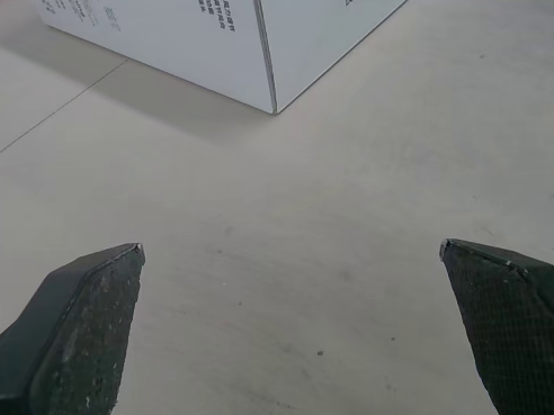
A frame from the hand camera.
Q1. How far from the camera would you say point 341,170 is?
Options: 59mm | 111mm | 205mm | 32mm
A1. 205mm

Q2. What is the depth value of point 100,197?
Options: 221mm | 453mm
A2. 221mm

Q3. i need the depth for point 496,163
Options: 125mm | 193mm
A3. 193mm

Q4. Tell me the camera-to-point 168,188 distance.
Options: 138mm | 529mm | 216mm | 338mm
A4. 216mm

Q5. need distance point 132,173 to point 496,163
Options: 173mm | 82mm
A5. 173mm

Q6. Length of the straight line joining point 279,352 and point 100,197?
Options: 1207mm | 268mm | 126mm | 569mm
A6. 126mm

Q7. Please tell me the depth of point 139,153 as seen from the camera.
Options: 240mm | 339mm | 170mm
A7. 240mm

